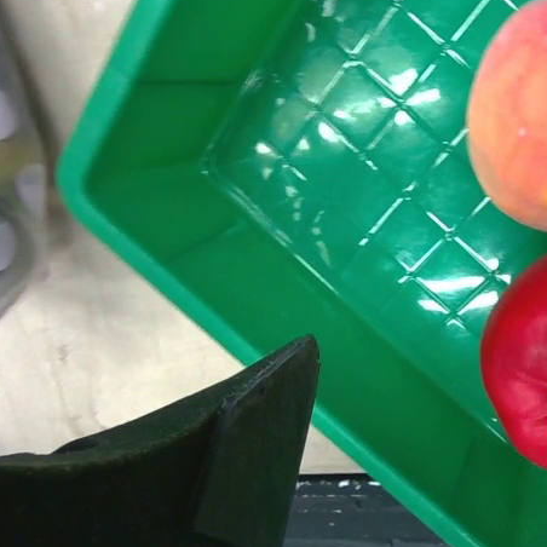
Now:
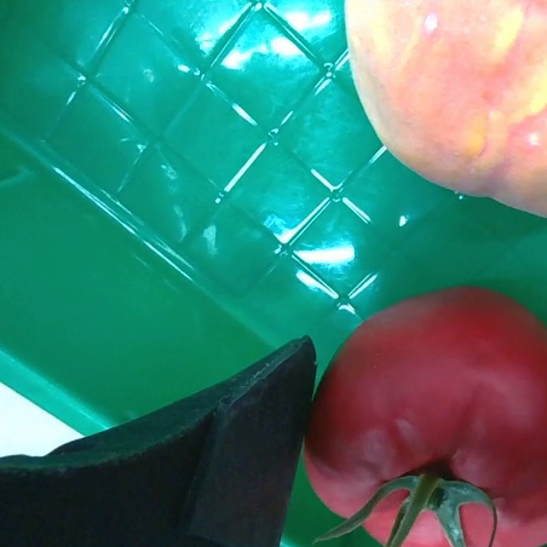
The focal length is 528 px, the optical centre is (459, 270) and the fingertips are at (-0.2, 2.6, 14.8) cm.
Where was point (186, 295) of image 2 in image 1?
[339, 310]
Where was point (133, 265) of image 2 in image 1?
[301, 288]
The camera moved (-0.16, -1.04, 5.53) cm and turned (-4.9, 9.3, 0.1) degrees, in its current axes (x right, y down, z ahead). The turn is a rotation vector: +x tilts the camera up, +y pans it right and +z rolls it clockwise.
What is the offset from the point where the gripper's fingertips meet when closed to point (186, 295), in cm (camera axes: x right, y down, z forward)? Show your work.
Same point in image 1: (339, 310)
Lens distortion: small
Corrected for the turn = (339, 310) rotated by (4.9, -9.3, -0.1) degrees = (245, 266)
Shift in x = 245 - 186 = 59 px
Pixels from centre = 245 - 459 = -214 px
Depth = (focal length × move right - pixels from centre × move ahead) / shift = (528 × (-0.16) - (-214) × 5.53) / 59 = (-84.48 - (-1183.42)) / 59 = 1098.94 / 59 = 18.6 cm
Right of the camera = (x - centre x) × depth / focal length = (186 - 459) × 18.6 / 528 = -9.6 cm
Down from the camera = (y - centre y) × depth / focal length = (295 - 270) × 18.6 / 528 = 0.9 cm
From the fingertips = (right, down, depth) - fingertips = (-9.6, 0.9, 18.6) - (-0.2, 2.6, 14.8) = (-9.4, -1.7, 3.8) cm
Between the fingers? no
